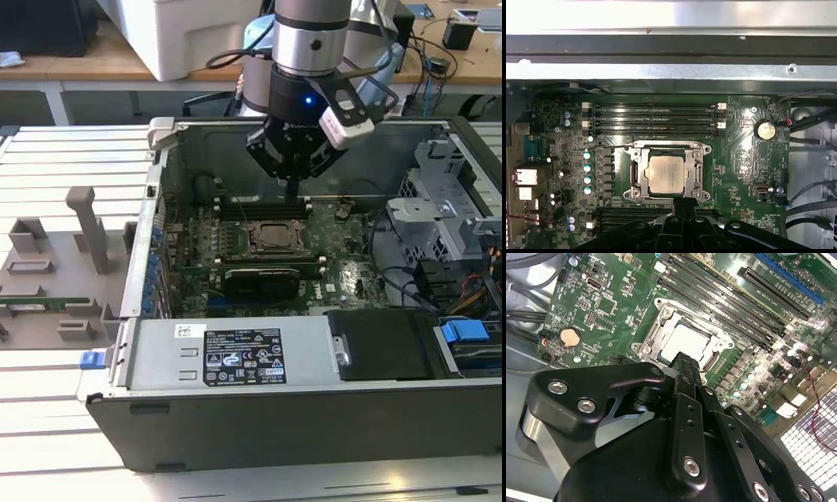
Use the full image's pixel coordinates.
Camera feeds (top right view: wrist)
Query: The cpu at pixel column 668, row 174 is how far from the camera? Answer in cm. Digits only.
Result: 23.6
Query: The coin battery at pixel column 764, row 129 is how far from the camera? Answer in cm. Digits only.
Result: 23.4
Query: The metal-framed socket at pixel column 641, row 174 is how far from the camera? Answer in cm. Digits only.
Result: 23.8
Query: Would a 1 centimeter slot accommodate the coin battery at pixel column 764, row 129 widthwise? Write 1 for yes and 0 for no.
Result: 0
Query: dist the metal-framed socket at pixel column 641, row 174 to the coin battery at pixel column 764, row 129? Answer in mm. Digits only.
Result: 151
